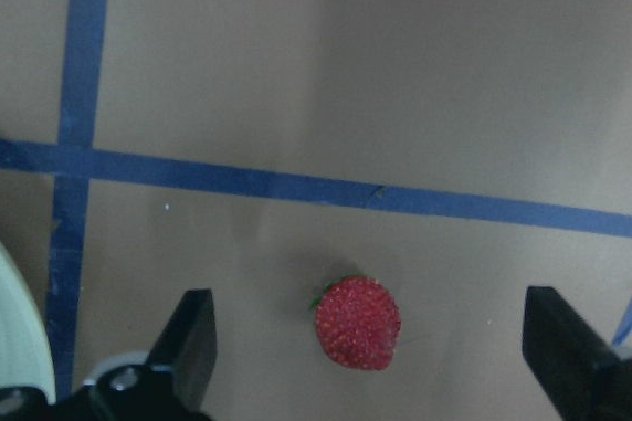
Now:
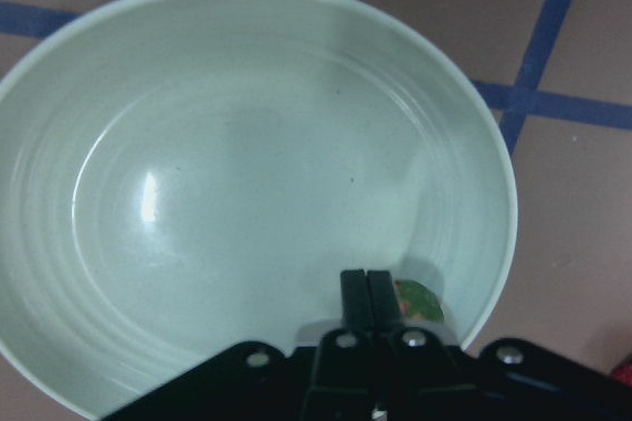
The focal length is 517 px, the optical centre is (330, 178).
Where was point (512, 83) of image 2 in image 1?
[54, 141]
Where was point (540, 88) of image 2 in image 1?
[98, 147]
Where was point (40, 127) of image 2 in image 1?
out of view
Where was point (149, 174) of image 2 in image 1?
out of view
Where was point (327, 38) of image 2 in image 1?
out of view
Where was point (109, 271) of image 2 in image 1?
out of view
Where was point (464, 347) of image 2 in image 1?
on the gripper
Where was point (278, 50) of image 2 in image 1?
out of view
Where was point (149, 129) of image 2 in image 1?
out of view
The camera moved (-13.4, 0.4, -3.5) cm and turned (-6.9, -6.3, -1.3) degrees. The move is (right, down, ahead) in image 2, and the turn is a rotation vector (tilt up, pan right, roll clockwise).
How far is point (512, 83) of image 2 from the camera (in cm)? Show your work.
In image 1: (54, 141)
Lens distortion: small
Without the rotation = (54, 141) rotated by (6.9, 6.3, 1.3) degrees = (121, 76)
Disparity in x = 121 − 512 = -391 px
Pixels from centre = 121 − 330 = -209 px
Depth = (focal length × move right − pixels from centre × move ahead) / disparity = (517 × (-13.4) − (-209) × (-3.5)) / (-391) = (-6927.8 − 731.5) / (-391) = -7659.3 / (-391) = 19.6 cm
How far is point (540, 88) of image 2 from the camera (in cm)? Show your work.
In image 1: (98, 147)
Lens distortion: small
Without the rotation = (98, 147) rotated by (6.9, 6.3, 1.3) degrees = (162, 82)
Disparity in x = 162 − 540 = -378 px
Pixels from centre = 162 − 330 = -168 px
Depth = (focal length × move right − pixels from centre × move ahead) / disparity = (517 × (-13.4) − (-168) × (-3.5)) / (-378) = (-6927.8 − 588) / (-378) = -7515.8 / (-378) = 19.9 cm
